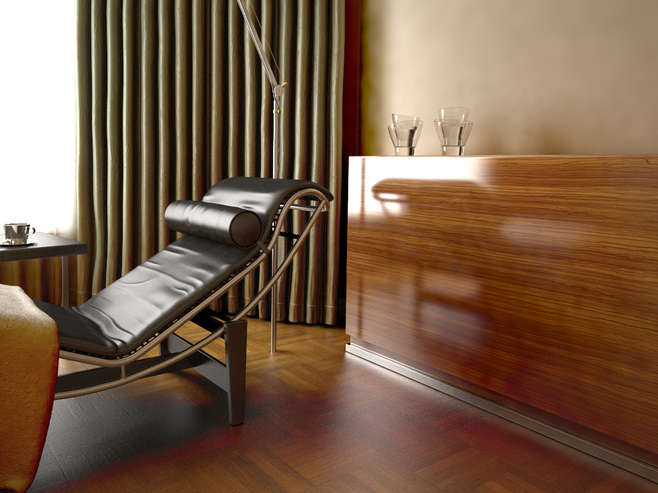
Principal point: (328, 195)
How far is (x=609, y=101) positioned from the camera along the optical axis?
6.76 feet

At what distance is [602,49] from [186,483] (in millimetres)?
1979

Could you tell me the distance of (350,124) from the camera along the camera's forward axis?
318 centimetres

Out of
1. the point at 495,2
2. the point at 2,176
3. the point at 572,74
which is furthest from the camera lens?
the point at 2,176

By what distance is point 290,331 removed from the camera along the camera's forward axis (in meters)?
2.91

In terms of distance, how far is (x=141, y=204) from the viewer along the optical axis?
311cm

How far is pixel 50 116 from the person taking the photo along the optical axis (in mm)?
3182

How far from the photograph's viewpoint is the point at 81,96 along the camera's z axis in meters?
3.14

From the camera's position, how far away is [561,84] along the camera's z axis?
221 centimetres

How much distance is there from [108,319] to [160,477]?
0.55 metres

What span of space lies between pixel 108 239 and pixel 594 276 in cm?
248

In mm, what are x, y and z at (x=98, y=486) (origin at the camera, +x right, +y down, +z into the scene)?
(-603, 764, 1487)

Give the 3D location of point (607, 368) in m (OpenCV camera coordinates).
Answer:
(0.80, 0.50, 1.64)

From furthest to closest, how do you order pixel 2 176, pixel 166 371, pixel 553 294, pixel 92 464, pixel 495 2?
pixel 2 176 → pixel 495 2 → pixel 166 371 → pixel 553 294 → pixel 92 464

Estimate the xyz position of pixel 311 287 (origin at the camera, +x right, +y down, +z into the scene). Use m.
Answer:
(-0.09, 0.49, 2.98)

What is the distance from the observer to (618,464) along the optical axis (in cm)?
163

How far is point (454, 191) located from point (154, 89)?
1843 mm

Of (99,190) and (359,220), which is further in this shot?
(99,190)

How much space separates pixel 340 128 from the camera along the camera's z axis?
2965 millimetres

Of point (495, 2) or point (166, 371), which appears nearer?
point (166, 371)

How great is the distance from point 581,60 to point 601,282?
0.92 meters

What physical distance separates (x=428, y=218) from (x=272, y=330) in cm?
92

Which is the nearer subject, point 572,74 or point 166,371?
point 166,371
